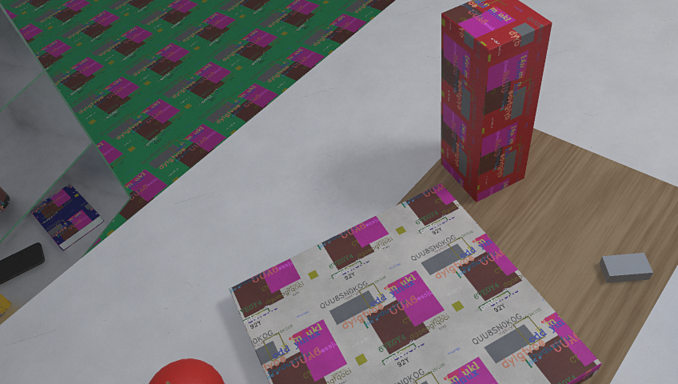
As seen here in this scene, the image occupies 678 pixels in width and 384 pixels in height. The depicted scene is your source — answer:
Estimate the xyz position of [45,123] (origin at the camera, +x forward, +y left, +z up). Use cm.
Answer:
(140.1, 75.2, 17.5)

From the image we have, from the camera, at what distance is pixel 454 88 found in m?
0.546

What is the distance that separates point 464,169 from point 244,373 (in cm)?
31.5

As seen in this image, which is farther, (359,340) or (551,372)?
(359,340)

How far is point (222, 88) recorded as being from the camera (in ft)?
5.958

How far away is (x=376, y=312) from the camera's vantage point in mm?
521

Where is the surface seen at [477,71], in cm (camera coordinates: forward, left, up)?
(49.2, -12.5, 10.8)

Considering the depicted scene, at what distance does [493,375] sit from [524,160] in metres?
0.246

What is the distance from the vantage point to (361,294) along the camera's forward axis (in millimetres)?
536

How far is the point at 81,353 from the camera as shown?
1.851 ft

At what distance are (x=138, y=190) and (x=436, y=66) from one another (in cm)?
107.4

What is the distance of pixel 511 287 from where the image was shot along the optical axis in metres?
0.518

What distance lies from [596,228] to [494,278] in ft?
0.451

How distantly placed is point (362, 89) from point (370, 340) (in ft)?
1.276

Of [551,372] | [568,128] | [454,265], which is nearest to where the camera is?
[551,372]

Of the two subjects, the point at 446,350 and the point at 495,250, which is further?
the point at 495,250

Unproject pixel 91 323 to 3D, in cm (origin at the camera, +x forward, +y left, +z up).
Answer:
(58.6, 26.5, -14.1)

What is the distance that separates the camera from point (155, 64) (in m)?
1.961

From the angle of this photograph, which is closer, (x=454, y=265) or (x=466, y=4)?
(x=466, y=4)

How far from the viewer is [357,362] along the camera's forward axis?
0.492 m

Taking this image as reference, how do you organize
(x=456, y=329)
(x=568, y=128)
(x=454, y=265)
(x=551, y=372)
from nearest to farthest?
(x=551, y=372) → (x=456, y=329) → (x=454, y=265) → (x=568, y=128)

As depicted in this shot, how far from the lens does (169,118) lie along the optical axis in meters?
1.755

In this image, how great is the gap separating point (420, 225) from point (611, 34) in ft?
1.440
